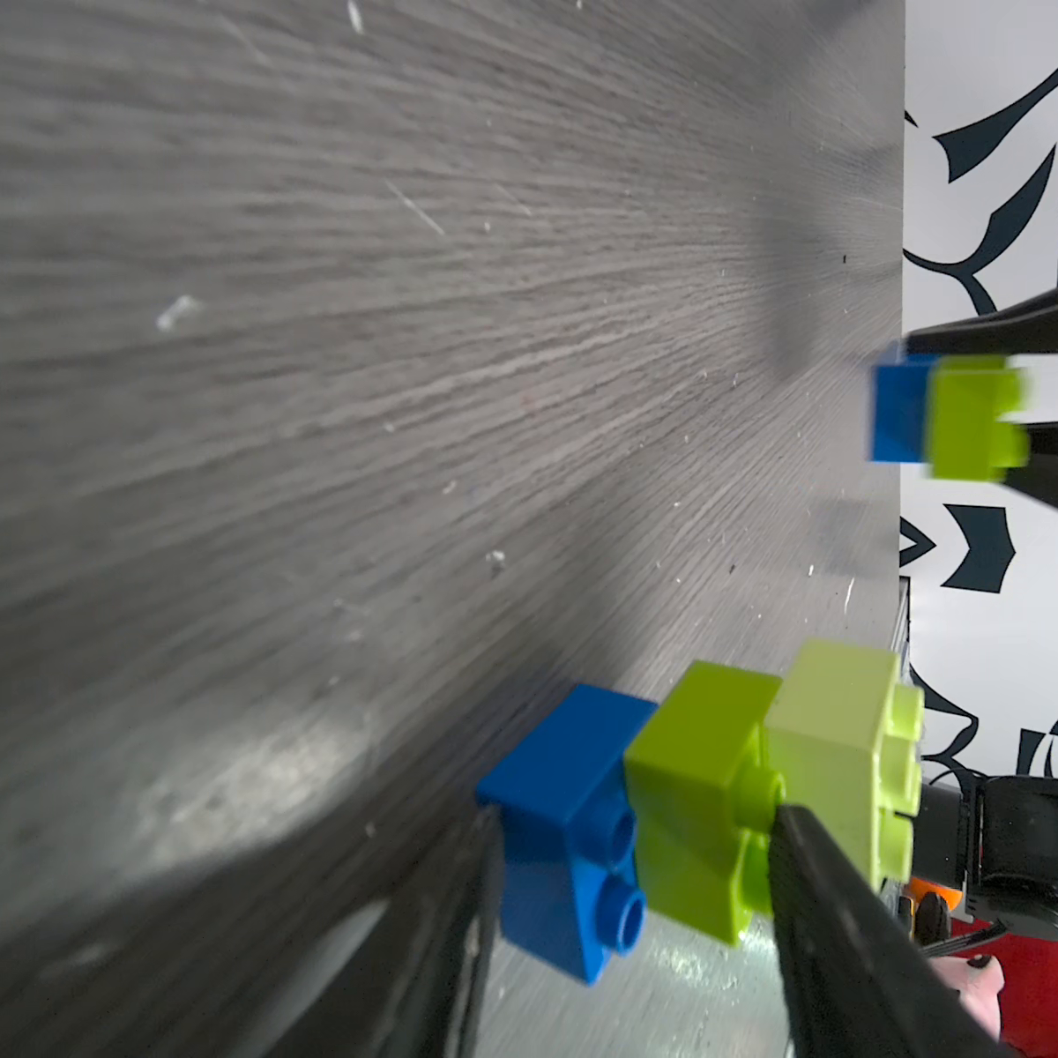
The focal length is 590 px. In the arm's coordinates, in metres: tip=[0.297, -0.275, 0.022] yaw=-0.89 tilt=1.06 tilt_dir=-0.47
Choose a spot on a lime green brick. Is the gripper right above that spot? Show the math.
Lime green brick: at (706, 795)
Where the gripper would land: (614, 847)
Offset right in the picture ≈ -0.001 m
Offset up in the picture ≈ 0.014 m
Picture right, in the arm's axes = (cos(yaw), sin(yaw)) = (cos(-0.89), sin(-0.89)) = (0.629, -0.777)
Picture up, in the arm's axes = (-sin(yaw), cos(yaw)) = (0.777, 0.629)
Move = offset right * picture right + offset up * picture up = -0.001 * (0.629, -0.777) + 0.014 * (0.777, 0.629) = (0.010, 0.010) m
Goal = tip + move = (0.297, -0.275) + (0.010, 0.010) = (0.307, -0.265) m
Length of the move = sqrt(0.010^2 + 0.010^2) = 0.014 m
Lined up (within 0.02 m)? 0.014 < 0.02, so yes
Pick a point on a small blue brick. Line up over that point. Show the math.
Small blue brick: at (571, 916)
Where the gripper would land: (614, 847)
Offset right in the picture ≈ -0.014 m
Offset up in the picture ≈ -0.001 m
Picture right, in the arm's axes = (cos(yaw), sin(yaw)) = (cos(-0.89), sin(-0.89)) = (0.629, -0.777)
Picture up, in the arm's axes = (-sin(yaw), cos(yaw)) = (0.777, 0.629)
Move = offset right * picture right + offset up * picture up = -0.014 * (0.629, -0.777) + (-0.001) * (0.777, 0.629) = (-0.010, 0.010) m
Goal = tip + move = (0.297, -0.275) + (-0.010, 0.010) = (0.287, -0.265) m
Length of the move = sqrt((-0.010)^2 + 0.010^2) = 0.014 m
Lined up to begin with (within 0.02 m)? 0.014 < 0.02, so yes
